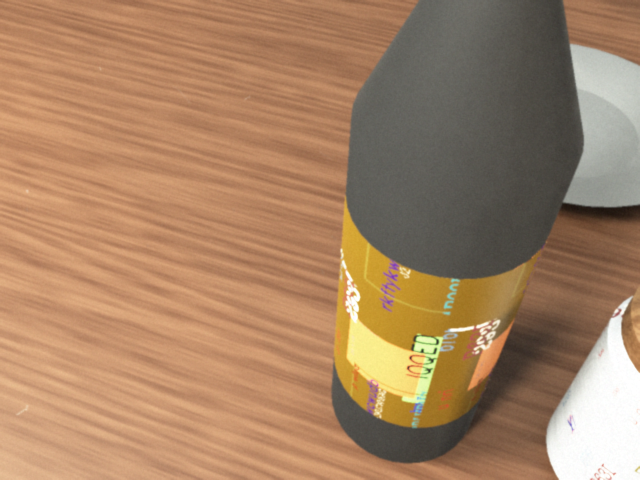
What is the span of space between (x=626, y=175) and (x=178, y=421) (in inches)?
13.29

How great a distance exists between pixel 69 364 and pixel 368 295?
0.200 m

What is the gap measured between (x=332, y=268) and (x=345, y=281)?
0.488 feet

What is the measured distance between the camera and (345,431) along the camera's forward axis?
350 millimetres

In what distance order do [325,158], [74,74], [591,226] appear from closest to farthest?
1. [591,226]
2. [325,158]
3. [74,74]

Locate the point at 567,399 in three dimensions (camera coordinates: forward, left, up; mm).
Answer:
(320, -116, -75)

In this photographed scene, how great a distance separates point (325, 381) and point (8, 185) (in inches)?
10.19

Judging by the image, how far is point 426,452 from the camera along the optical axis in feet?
1.093

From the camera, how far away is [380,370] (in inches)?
11.20

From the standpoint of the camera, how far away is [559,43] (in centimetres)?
18.8

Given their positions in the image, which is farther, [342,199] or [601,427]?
[342,199]

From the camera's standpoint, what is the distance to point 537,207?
0.683 feet

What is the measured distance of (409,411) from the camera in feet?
0.984

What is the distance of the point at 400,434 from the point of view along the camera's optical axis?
0.318m

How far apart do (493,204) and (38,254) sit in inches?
12.49

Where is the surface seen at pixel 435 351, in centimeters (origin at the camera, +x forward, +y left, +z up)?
(26.2, -4.4, -4.3)

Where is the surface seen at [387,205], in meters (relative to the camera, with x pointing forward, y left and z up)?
(0.217, -0.021, 0.011)

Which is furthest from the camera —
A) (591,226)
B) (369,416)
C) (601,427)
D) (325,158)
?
(325,158)

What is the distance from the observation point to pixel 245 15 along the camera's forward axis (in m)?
0.608

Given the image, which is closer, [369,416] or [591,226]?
[369,416]

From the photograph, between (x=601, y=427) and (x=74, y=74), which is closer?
(x=601, y=427)

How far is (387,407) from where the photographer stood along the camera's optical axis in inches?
11.93

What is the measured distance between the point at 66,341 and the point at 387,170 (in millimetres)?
251
